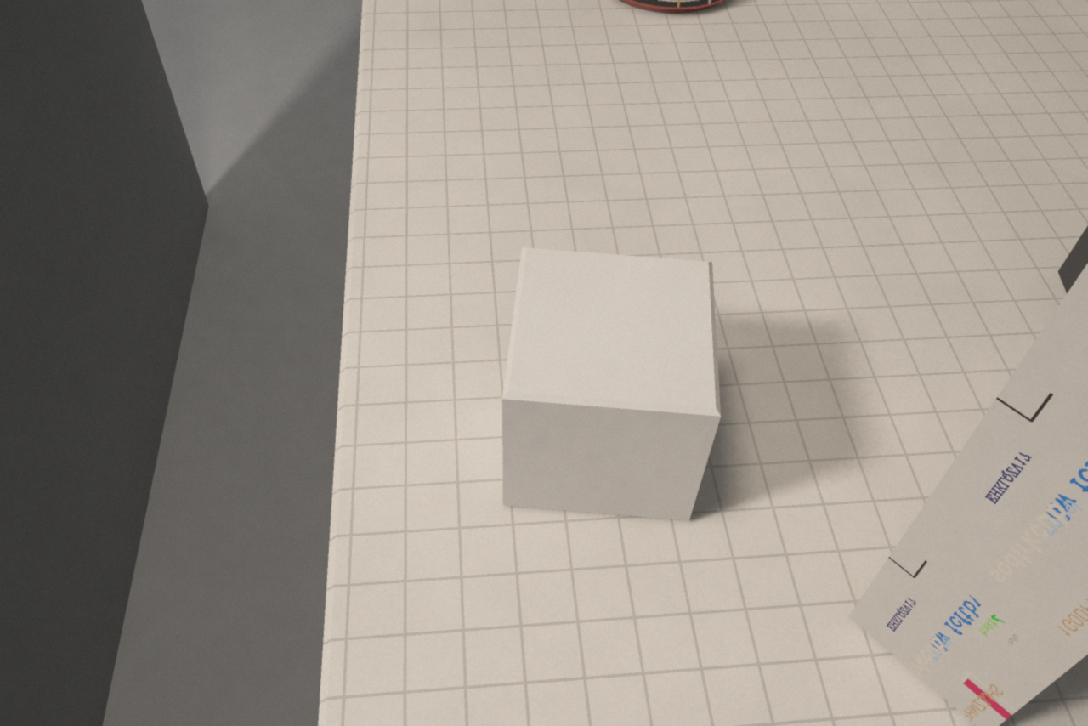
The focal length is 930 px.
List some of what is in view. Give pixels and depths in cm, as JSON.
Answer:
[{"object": "block", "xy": [609, 384], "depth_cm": 19.6}]

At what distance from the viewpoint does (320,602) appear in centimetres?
102.9

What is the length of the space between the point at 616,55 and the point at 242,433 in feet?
3.059

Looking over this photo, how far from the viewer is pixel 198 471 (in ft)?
3.710

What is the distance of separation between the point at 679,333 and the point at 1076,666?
11.6 centimetres

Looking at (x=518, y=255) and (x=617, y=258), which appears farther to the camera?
(x=518, y=255)

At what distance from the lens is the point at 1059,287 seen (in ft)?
0.929

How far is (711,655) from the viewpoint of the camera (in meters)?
0.207

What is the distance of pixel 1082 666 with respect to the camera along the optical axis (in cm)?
20.8

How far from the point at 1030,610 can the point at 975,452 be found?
0.113 feet

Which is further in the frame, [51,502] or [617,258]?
[51,502]

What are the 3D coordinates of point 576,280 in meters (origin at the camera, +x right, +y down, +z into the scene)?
(0.008, -0.019, 0.215)

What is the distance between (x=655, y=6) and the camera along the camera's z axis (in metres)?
0.370

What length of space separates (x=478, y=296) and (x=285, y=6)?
173.8 cm

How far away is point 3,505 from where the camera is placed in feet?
2.508

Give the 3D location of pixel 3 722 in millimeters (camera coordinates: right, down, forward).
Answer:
(-435, 289, 747)

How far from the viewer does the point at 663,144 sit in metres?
0.322
